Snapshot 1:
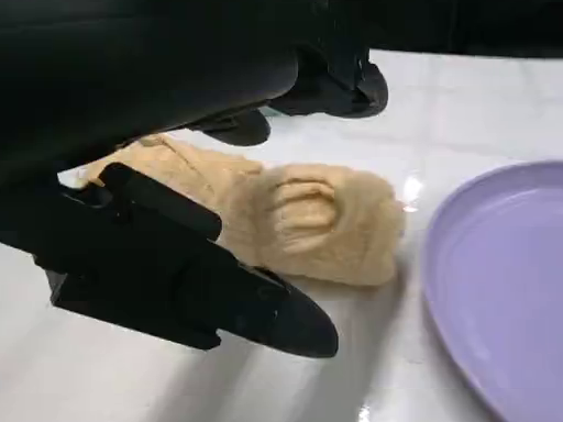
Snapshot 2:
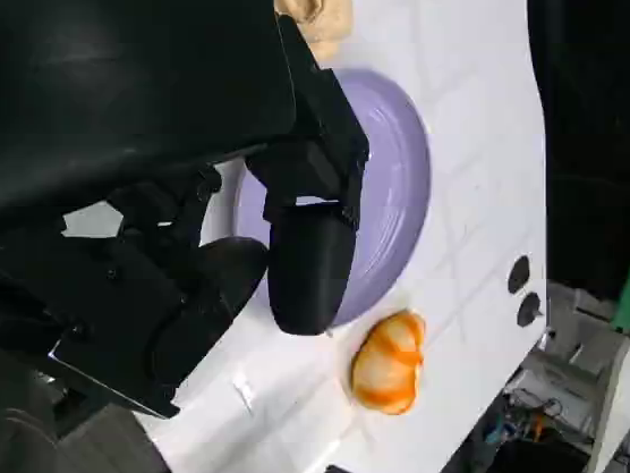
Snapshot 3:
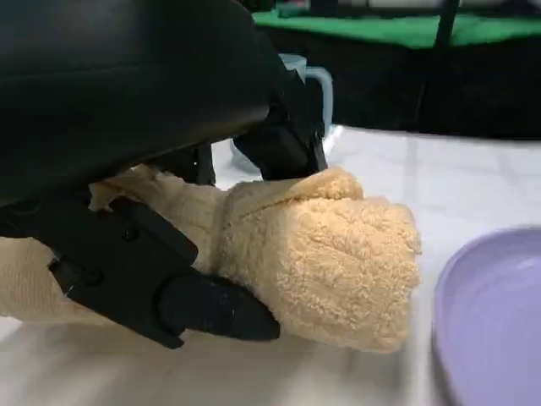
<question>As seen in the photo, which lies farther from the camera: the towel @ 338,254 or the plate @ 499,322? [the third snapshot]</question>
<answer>plate</answer>
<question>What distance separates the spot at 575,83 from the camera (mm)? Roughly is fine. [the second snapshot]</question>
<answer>740</answer>
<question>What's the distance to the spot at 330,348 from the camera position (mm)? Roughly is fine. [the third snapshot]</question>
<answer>152</answer>
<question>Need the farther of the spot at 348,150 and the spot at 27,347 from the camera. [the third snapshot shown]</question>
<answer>spot at 348,150</answer>
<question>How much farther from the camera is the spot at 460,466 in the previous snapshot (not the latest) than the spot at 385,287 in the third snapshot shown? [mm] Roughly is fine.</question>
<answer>1323</answer>
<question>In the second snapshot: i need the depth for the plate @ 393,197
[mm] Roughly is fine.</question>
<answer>393</answer>
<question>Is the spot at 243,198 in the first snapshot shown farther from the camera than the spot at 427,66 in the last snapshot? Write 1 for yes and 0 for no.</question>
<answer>0</answer>
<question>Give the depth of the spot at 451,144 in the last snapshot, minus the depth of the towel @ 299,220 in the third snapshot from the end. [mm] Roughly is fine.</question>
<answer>170</answer>
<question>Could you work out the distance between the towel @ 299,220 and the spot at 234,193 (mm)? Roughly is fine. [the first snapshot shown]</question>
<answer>37</answer>
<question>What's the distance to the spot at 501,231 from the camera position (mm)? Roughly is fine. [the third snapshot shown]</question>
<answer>186</answer>
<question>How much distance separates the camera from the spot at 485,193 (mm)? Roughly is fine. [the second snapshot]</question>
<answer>509</answer>
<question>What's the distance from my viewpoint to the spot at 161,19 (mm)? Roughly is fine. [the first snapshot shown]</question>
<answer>64</answer>
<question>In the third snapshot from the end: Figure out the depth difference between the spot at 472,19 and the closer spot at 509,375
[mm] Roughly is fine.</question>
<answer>486</answer>
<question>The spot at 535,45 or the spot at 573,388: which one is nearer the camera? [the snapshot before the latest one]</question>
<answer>spot at 535,45</answer>
